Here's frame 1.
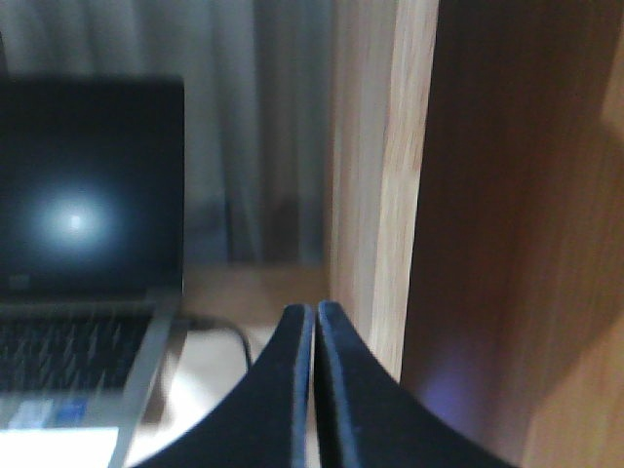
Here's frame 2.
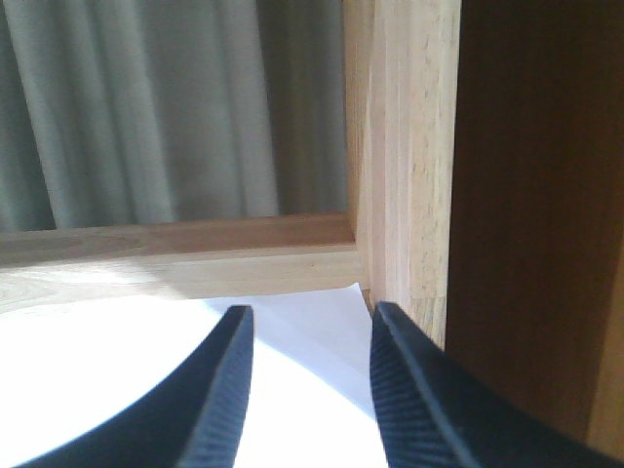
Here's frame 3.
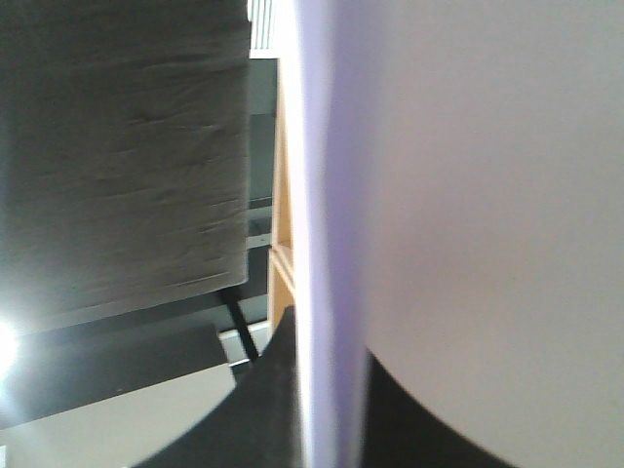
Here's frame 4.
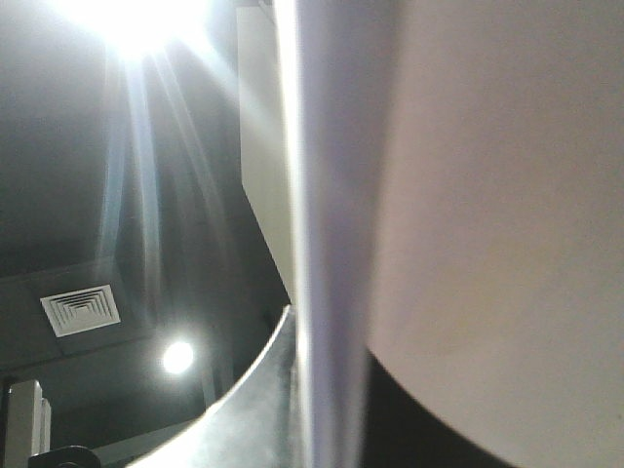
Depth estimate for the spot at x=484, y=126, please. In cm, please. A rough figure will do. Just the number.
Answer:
28
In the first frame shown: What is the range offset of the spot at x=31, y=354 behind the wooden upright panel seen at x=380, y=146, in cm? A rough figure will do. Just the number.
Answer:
14
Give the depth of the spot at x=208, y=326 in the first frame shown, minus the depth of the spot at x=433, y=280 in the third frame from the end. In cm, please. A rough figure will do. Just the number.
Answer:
23
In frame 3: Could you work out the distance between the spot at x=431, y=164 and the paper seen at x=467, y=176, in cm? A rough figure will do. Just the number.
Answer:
2
